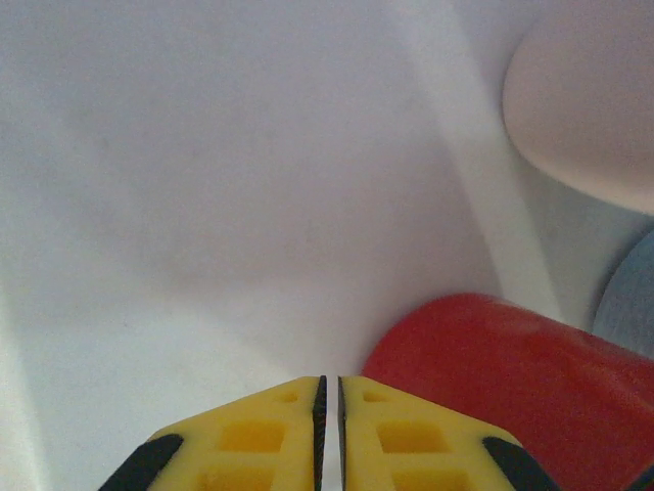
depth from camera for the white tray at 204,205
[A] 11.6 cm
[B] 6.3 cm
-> A
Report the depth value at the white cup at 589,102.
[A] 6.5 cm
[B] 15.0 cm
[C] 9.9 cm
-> C
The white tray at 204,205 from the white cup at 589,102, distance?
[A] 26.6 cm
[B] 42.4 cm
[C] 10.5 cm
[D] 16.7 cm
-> C
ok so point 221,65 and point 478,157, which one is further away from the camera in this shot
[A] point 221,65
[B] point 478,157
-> B
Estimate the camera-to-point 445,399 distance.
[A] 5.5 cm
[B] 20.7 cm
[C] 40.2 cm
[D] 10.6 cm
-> D
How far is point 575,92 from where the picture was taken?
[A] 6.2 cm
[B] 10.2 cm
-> B
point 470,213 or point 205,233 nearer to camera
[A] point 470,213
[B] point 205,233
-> B
